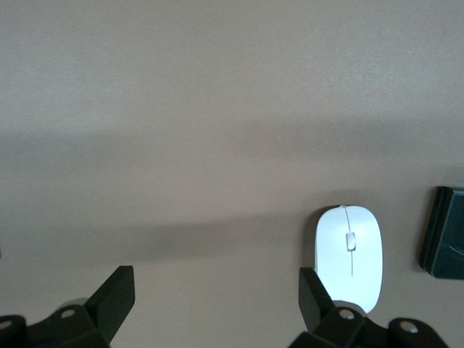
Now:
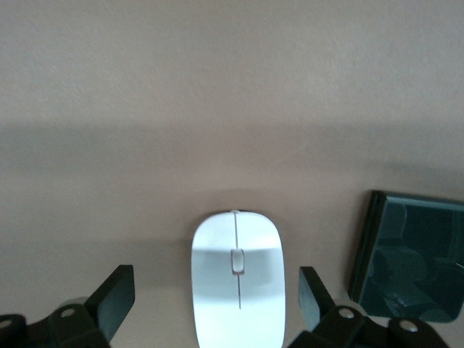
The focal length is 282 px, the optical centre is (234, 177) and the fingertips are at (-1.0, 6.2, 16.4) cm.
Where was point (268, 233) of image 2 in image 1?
[370, 221]
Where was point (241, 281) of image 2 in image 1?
[353, 256]
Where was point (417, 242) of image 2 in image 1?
out of view
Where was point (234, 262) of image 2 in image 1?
[348, 242]
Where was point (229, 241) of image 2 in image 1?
[344, 227]
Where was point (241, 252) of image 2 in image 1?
[353, 235]
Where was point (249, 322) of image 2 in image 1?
[358, 285]
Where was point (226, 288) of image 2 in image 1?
[343, 261]
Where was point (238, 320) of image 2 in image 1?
[351, 283]
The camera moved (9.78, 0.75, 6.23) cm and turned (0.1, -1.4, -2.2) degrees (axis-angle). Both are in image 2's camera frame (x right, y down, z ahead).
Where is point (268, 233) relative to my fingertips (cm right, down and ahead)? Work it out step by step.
In image 1: (370, 221)
Lens distortion: small
Without the rotation = (370, 221) rotated by (-0.1, 1.4, 2.2) degrees = (377, 227)
Parallax in x = 377 - 268 = 109 px
Pixels from centre = 377 - 234 = 143 px
Depth = (focal length × move right - pixels from centre × move ahead) / parallax = (282 × 9.78 - 143 × 6.23) / 109 = (2757.96 - 890.89) / 109 = 1867.07 / 109 = 17.1 cm
Right of the camera = (x - centre x) × depth / focal length = (268 - 234) × 17.1 / 282 = 2.1 cm
Down from the camera = (y - centre y) × depth / focal length = (233 - 177) × 17.1 / 282 = 3.4 cm
Offset = (right, down, depth) - fingertips = (2.1, 3.4, 17.1) - (-1.0, 6.2, 16.4) = (3.1, -2.8, 0.7) cm
Between the fingers? no
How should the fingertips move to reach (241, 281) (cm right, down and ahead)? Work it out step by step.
In image 1: (353, 256)
Lens distortion: small
Without the rotation = (353, 256) rotated by (-0.1, 1.4, 2.2) degrees = (358, 262)
Parallax in x = 358 - 241 = 117 px
Pixels from centre = 358 - 234 = 124 px
Depth = (focal length × move right - pixels from centre × move ahead) / parallax = (282 × 9.78 - 124 × 6.23) / 117 = (2757.96 - 772.52) / 117 = 1985.44 / 117 = 17.0 cm
Right of the camera = (x - centre x) × depth / focal length = (241 - 234) × 17.0 / 282 = 0.4 cm
Down from the camera = (y - centre y) × depth / focal length = (281 - 177) × 17.0 / 282 = 6.3 cm
Offset = (right, down, depth) - fingertips = (0.4, 6.3, 17.0) - (-1.0, 6.2, 16.4) = (1.4, 0.1, 0.6) cm
Between the fingers? maybe
